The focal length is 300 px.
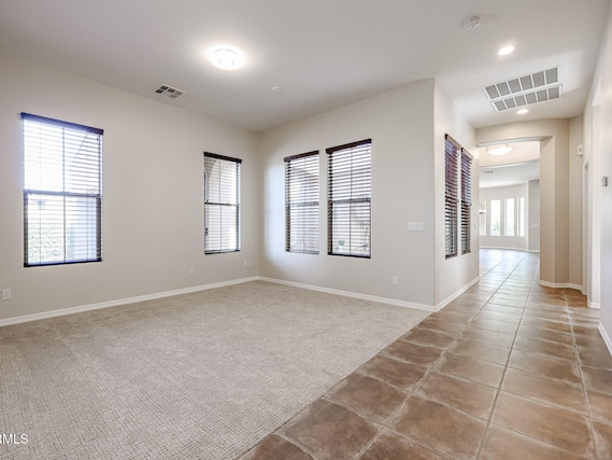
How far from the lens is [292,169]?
5755mm

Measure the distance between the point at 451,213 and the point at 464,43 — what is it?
2459 mm

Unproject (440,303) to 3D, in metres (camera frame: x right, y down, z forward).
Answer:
(1.85, 1.01, 4.21)

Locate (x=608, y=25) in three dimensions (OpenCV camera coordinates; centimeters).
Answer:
(280, -189, 288)

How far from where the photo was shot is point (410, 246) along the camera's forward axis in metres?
4.26

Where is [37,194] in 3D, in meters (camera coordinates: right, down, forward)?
(-3.27, -0.43, 3.51)

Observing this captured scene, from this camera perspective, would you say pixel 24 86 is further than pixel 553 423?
Yes

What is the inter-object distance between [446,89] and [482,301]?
3130mm

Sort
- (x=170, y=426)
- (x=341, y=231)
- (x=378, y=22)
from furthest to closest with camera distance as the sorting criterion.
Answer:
(x=341, y=231) > (x=378, y=22) > (x=170, y=426)

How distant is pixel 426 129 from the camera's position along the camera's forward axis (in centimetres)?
409

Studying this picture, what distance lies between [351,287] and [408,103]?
284cm

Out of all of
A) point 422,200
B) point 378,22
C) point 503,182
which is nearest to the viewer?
point 378,22

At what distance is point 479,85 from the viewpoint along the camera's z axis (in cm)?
422

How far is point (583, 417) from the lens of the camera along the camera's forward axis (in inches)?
73.3

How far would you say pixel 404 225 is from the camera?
4.31 m

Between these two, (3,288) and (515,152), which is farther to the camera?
(515,152)

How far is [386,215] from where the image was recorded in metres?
4.48

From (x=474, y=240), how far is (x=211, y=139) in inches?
215

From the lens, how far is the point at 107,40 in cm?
306

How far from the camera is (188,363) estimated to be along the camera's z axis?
2461mm

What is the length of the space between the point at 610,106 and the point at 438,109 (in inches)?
68.4

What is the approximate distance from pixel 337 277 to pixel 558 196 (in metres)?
4.37
